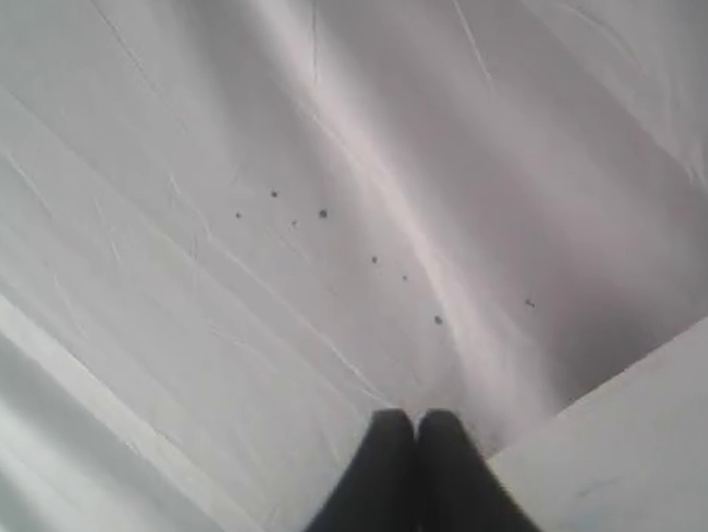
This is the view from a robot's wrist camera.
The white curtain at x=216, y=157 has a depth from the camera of 94.4 centimeters.
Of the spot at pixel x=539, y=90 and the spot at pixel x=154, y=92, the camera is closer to the spot at pixel x=539, y=90.
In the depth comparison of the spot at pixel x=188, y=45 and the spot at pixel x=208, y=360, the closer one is the spot at pixel x=188, y=45.
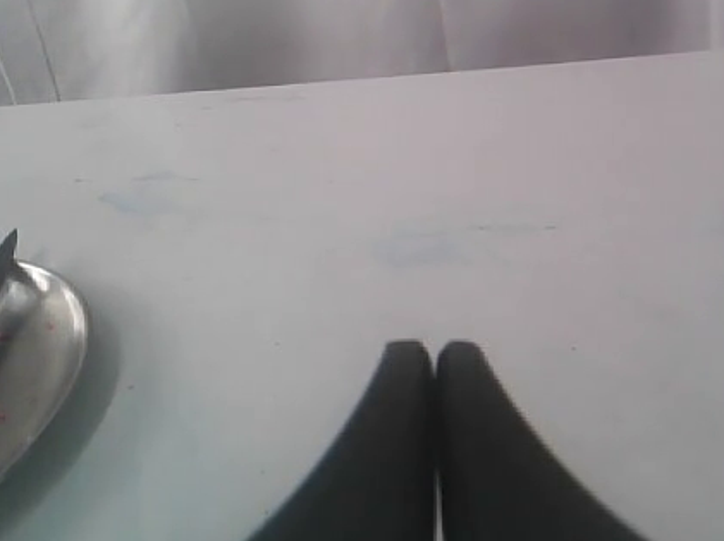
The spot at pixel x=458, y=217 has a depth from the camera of 55.5 centimeters.
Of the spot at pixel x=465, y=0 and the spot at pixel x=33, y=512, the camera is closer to the spot at pixel x=33, y=512.
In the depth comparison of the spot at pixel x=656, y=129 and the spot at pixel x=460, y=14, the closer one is the spot at pixel x=656, y=129.
